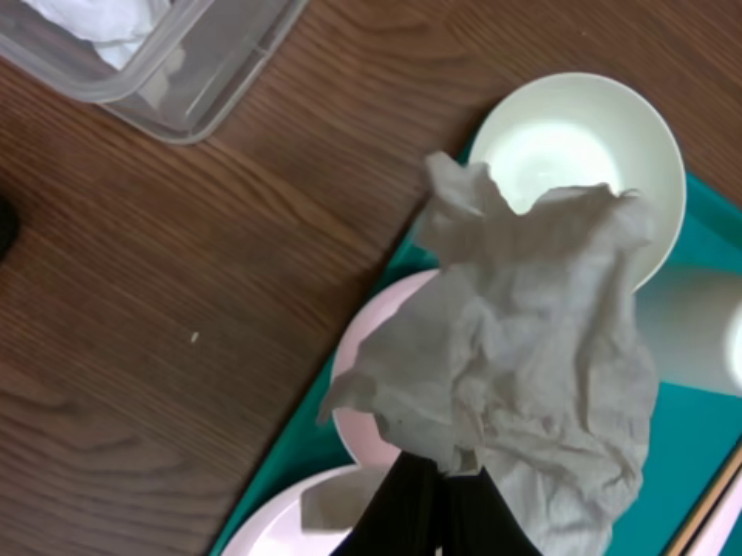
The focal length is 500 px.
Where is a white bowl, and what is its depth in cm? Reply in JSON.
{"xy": [574, 132], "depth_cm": 25.4}
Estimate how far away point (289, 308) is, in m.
0.28
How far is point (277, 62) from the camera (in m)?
0.28
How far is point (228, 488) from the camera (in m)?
0.28
